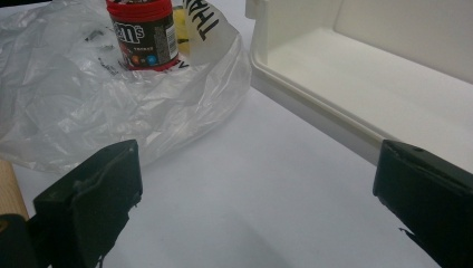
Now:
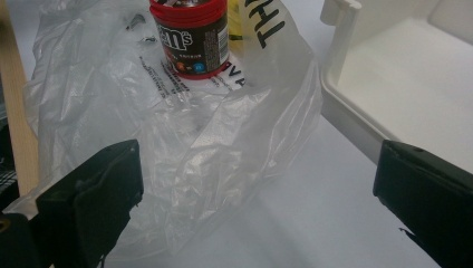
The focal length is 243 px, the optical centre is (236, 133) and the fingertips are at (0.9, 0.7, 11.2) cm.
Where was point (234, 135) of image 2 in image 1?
[179, 92]
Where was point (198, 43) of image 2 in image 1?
[149, 36]
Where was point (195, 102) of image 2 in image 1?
[148, 78]
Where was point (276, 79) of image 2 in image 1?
[213, 58]
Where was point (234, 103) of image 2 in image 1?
[180, 72]
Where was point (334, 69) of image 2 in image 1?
[259, 50]
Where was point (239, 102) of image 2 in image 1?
[183, 71]
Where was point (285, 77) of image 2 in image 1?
[219, 55]
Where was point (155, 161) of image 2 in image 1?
[112, 114]
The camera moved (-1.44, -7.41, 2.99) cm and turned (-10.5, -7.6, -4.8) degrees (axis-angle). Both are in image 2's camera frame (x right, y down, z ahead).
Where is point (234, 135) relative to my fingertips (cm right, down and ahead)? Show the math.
Same point in image 1: (179, 92)
Lens distortion: small
Without the rotation = (179, 92) rotated by (10.5, 7.6, 4.8) degrees = (216, 42)
Parallax in y = 42 − 135 = -93 px
Pixels from centre = 42 − 133 = -91 px
Depth = (focal length × move down − pixels from centre × move ahead) ÷ parallax = (243 × (-7.41) − (-91) × 2.99) ÷ (-93) = (-1800.63 − (-272.09)) ÷ (-93) = -1528.54 ÷ (-93) = 16.4 cm
Right of the camera = (x − centre x) × depth ÷ focal length = (234 − 236) × 16.4 ÷ 243 = -0.1 cm
Down from the camera = (y − centre y) × depth ÷ focal length = (135 − 133) × 16.4 ÷ 243 = 0.1 cm
From the fingertips = (right, down, depth) − fingertips = (-0.1, 0.1, 16.4) − (0.9, 0.7, 11.2) = (-1.0, -0.6, 5.2) cm
Would the fingertips close on that exact spot? no
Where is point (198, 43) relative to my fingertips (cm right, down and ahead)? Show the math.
Same point in image 1: (149, 36)
Lens distortion: small
Without the rotation = (149, 36) rotated by (10.5, 7.6, 4.8) degrees = (188, -22)
Parallax in y = -22 − 43 = -65 px
Pixels from centre = -22 − 133 = -155 px
Depth = (focal length × move down − pixels from centre × move ahead) ÷ parallax = (243 × (-7.41) − (-155) × 2.99) ÷ (-65) = (-1800.63 − (-463.45)) ÷ (-65) = -1337.18 ÷ (-65) = 20.6 cm
Right of the camera = (x − centre x) × depth ÷ focal length = (198 − 236) × 20.6 ÷ 243 = -3.2 cm
Down from the camera = (y − centre y) × depth ÷ focal length = (43 − 133) × 20.6 ÷ 243 = -7.6 cm
From the fingertips = (right, down, depth) − fingertips = (-3.2, -7.6, 20.6) − (0.9, 0.7, 11.2) = (-4.1, -8.3, 9.4) cm
Would the fingertips close on that exact spot? no
